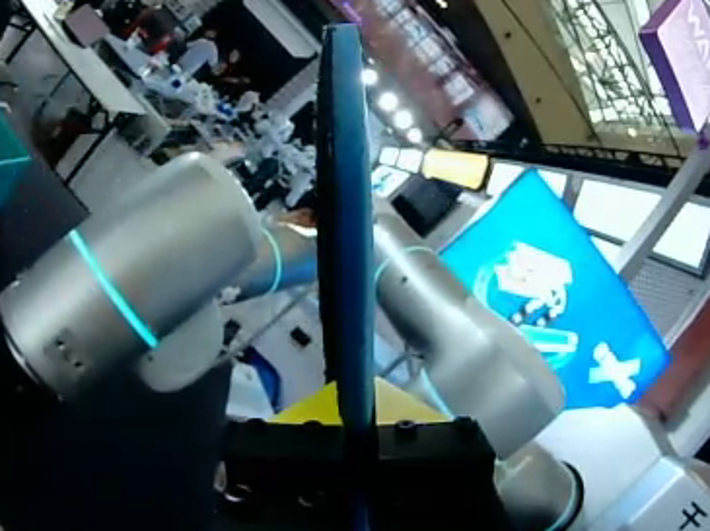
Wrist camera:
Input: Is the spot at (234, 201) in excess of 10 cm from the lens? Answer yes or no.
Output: yes
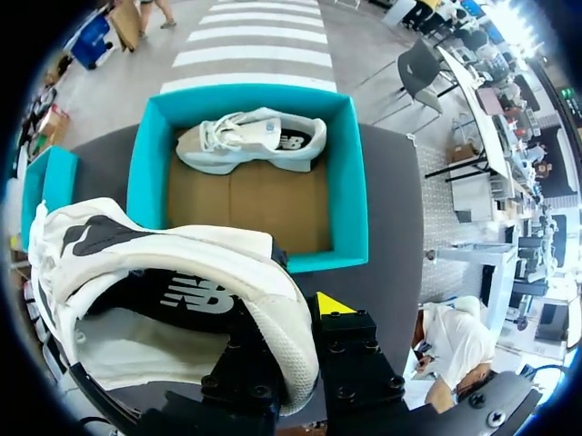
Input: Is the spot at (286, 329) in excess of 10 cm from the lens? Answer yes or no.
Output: no
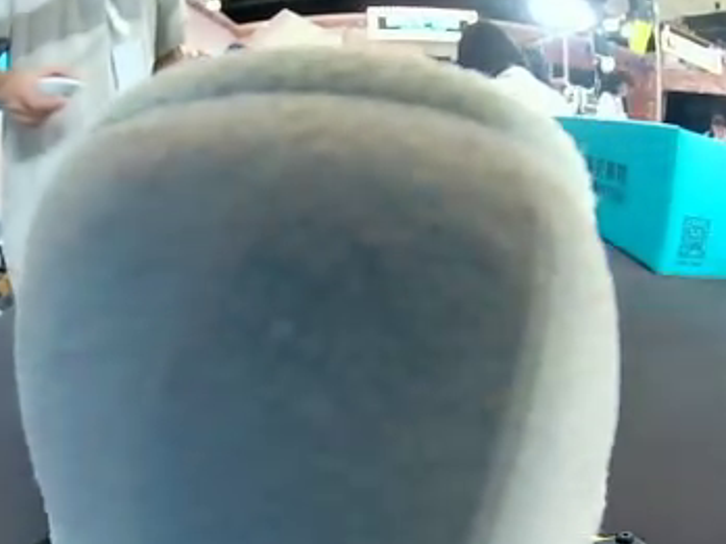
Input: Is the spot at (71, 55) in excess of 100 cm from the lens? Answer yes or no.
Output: no
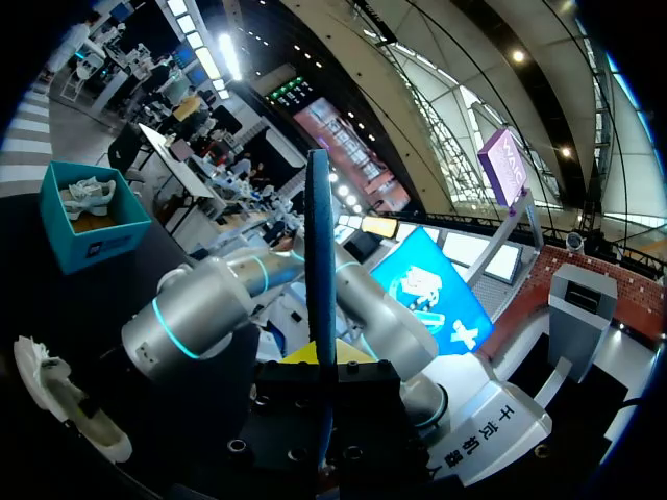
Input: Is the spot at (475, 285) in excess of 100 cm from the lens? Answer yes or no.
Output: yes
